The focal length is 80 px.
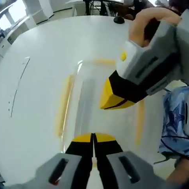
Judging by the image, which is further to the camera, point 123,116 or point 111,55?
point 111,55

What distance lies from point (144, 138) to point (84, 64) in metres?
0.291

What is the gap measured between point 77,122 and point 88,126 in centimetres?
3.1

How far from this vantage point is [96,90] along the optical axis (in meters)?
0.226

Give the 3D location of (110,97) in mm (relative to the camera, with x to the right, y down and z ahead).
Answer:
(17, 3, 88)

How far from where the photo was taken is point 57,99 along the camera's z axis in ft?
0.729

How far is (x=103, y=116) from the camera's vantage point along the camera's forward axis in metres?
0.205

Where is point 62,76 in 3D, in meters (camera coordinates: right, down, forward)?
(-0.100, -0.055, 0.243)

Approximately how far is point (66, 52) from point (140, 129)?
14.17 inches

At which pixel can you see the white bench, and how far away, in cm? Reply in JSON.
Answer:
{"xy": [43, 51], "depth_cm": 29.0}

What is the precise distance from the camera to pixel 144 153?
0.166 metres

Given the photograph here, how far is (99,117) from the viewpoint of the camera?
8.06 inches

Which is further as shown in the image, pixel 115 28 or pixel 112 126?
pixel 115 28

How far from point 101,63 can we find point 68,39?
210mm

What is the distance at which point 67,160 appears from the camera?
47 millimetres

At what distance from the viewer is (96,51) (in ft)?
0.880

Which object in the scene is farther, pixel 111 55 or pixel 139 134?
pixel 111 55

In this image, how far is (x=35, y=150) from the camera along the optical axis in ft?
0.570
